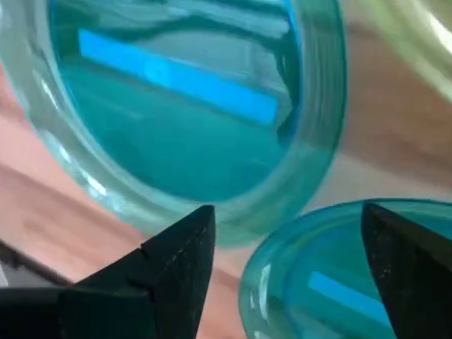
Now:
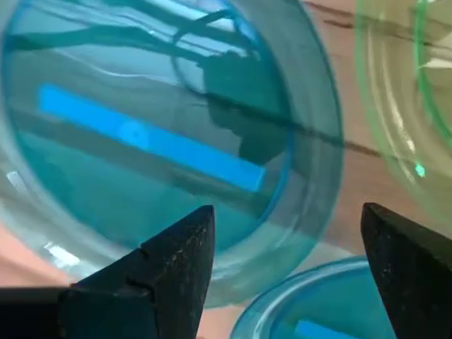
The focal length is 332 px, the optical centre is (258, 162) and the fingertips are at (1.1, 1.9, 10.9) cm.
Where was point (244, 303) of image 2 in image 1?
[257, 240]
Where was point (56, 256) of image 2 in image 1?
[91, 186]
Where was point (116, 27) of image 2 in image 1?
out of view
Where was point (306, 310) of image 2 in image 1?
[320, 255]
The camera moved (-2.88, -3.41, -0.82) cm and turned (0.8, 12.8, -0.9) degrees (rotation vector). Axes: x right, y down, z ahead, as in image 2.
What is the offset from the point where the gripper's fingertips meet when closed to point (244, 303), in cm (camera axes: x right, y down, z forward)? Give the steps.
In image 1: (257, 240)
Lens distortion: small
Without the rotation = (257, 240) rotated by (-0.8, -12.8, 0.9) degrees = (180, 246)
Shift in x = 180 - 244 = -64 px
Pixels from centre = 180 - 258 = -78 px
Depth = (focal length · move right - pixels from centre · move ahead) / shift = (332 · (-2.88) - (-78) · (-0.82)) / (-64) = (-956.16 - 63.96) / (-64) = -1020.12 / (-64) = 15.9 cm
Right of the camera = (x - centre x) · depth / focal length = (244 - 258) · 15.9 / 332 = -0.7 cm
Down from the camera = (y - centre y) · depth / focal length = (303 - 162) · 15.9 / 332 = 6.8 cm
From the fingertips = (right, down, depth) - fingertips = (-0.7, 6.8, 15.9) - (1.1, 1.9, 10.9) = (-1.8, 4.9, 5.0) cm
Would the fingertips close on that exact spot? no
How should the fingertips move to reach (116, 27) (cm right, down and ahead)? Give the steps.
In image 1: out of view, so can't triangulate
Depth ≈ 11.6 cm
Right of the camera = (x - centre x) · depth / focal length = (116 - 258) · 11.6 / 332 = -5.0 cm
Down from the camera = (y - centre y) · depth / focal length = (27 - 162) · 11.6 / 332 = -4.7 cm
From the fingertips = (right, down, depth) - fingertips = (-5.0, -4.7, 11.6) - (1.1, 1.9, 10.9) = (-6.1, -6.6, 0.7) cm
Would the fingertips close on that exact spot? no
